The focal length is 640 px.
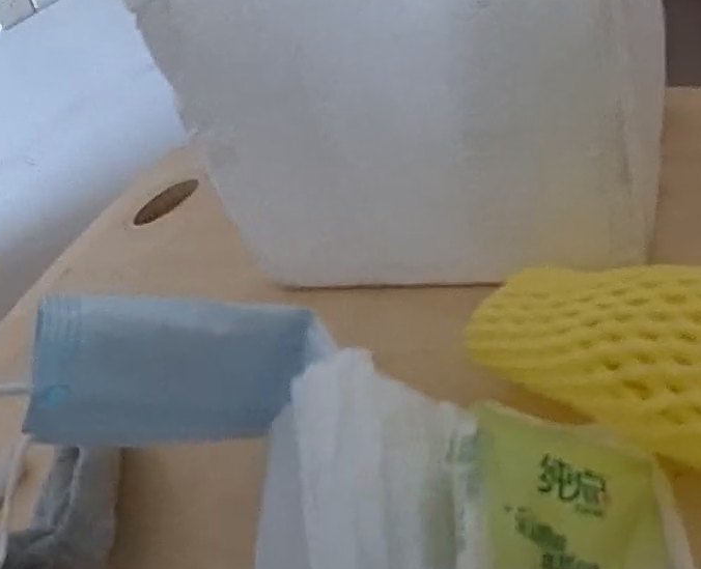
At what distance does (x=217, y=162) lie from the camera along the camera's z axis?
0.253 meters

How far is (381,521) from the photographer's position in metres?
0.137

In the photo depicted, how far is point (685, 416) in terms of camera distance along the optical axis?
0.130m

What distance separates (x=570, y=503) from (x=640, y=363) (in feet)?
0.140

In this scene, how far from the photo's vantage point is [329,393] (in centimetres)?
16.7

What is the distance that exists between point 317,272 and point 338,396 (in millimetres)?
114

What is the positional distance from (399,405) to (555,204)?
8.9 cm

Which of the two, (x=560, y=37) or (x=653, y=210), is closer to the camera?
(x=560, y=37)

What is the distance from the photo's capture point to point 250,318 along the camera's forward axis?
0.188 meters

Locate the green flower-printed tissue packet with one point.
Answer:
(569,511)

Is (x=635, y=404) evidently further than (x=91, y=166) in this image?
No

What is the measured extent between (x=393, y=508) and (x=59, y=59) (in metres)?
1.249

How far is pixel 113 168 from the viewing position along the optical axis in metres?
1.243

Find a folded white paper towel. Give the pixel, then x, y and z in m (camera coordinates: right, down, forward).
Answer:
(341, 511), at (-0.003, 0.053, 0.143)

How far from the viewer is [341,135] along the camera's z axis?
8.61 inches

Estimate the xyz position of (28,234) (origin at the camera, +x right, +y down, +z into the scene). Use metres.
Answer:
(-0.610, -0.123, 1.091)

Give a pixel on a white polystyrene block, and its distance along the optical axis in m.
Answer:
(421,86), 0.194 m

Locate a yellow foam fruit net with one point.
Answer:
(692, 368)

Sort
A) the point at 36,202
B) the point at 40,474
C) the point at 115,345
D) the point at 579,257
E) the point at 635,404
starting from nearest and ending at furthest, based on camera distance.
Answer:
the point at 635,404 → the point at 115,345 → the point at 579,257 → the point at 40,474 → the point at 36,202

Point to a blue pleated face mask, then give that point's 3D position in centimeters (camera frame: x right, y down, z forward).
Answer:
(166, 378), at (-5.3, 2.4, 17.4)

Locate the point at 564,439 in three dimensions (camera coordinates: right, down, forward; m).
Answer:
(0.047, 0.034, 0.132)

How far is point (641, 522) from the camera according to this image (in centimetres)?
12.7
